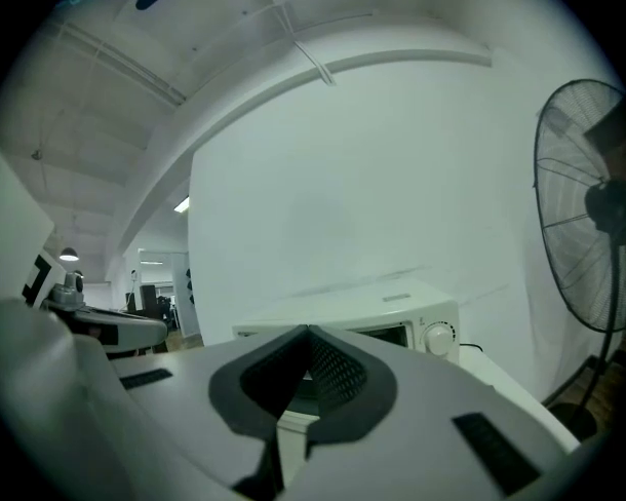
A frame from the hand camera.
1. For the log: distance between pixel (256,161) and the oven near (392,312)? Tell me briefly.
Around 0.766m, point to point.
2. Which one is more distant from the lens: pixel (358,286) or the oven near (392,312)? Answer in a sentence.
That's pixel (358,286).
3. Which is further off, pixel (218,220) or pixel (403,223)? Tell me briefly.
Farther: pixel (218,220)
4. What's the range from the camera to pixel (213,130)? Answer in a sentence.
The depth is 0.765m.
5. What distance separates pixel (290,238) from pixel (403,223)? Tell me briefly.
About 0.382m apart.
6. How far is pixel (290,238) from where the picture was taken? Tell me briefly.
Approximately 0.553m.
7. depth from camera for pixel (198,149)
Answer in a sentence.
Pixel (198,149) sits about 0.833m away.
